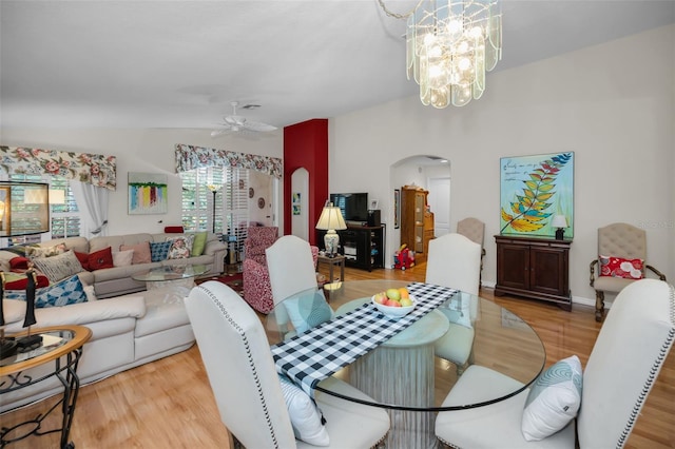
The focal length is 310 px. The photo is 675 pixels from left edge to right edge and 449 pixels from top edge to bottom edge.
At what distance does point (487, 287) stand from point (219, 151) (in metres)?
5.54

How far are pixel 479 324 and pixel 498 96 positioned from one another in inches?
154

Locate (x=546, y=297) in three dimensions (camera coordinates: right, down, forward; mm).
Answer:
(2647, 927, 3865)

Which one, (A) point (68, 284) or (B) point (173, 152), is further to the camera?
(B) point (173, 152)

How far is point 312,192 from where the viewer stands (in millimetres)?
6734

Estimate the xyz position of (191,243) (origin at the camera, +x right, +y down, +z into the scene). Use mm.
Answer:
(-2508, 335, 5250)

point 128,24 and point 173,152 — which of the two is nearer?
point 128,24

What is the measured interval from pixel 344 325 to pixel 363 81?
3887mm

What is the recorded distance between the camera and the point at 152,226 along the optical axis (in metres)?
5.49

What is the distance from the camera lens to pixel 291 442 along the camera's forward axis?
0.98 m

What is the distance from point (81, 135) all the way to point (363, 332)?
18.1 ft

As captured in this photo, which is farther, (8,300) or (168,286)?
(168,286)

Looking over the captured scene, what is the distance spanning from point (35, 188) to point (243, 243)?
5.17 meters

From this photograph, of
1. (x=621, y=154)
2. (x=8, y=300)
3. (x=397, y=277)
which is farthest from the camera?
(x=397, y=277)

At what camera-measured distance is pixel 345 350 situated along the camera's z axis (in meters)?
1.38

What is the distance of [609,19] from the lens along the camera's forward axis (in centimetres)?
316

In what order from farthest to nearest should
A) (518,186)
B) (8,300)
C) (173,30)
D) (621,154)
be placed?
(518,186)
(621,154)
(173,30)
(8,300)

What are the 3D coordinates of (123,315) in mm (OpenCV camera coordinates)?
(-1585, 677, 2270)

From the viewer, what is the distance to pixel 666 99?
3.37 m

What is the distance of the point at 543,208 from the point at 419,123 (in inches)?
94.7

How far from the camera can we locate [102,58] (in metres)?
2.62

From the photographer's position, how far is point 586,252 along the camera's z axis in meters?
3.90

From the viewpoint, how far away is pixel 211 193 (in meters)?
6.36
